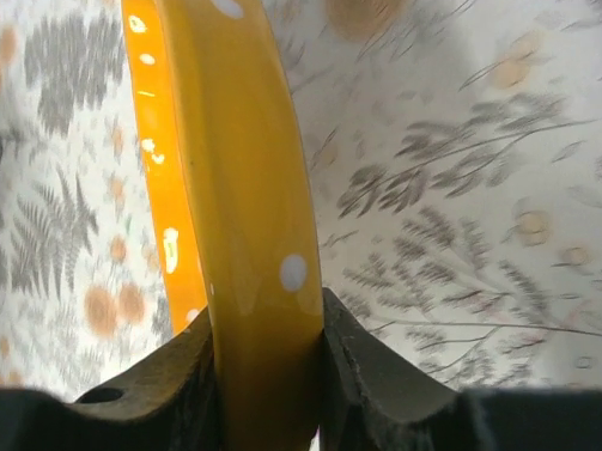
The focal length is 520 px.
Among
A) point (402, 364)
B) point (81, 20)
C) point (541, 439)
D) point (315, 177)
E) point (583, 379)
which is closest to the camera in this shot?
point (541, 439)

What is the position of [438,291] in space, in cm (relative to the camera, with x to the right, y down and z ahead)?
(6.1, 2.9, 23.3)

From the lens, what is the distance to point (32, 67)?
15.85 inches

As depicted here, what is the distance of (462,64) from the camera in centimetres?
21.8

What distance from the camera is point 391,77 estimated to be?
0.772ft

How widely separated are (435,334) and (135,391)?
0.186 meters

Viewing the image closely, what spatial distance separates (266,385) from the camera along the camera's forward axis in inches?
3.58

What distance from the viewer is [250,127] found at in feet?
0.290

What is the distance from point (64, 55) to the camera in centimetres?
37.7

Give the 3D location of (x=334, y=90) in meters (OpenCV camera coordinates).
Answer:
(0.016, -0.065, 0.252)

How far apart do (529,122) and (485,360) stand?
101 mm

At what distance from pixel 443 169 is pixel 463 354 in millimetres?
82

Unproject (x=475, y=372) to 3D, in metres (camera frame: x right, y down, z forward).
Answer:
(0.076, 0.064, 0.228)

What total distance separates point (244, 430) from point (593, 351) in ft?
0.541

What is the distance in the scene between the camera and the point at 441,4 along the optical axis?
0.220m

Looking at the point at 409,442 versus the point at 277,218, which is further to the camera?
the point at 277,218

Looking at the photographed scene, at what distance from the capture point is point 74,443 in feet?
0.130

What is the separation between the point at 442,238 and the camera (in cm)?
23.0

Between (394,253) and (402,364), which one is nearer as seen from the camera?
(402,364)

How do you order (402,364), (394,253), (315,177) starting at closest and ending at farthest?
(402,364) < (394,253) < (315,177)

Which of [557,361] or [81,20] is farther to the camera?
[81,20]

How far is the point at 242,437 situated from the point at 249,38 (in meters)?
0.071

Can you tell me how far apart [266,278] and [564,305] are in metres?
0.161
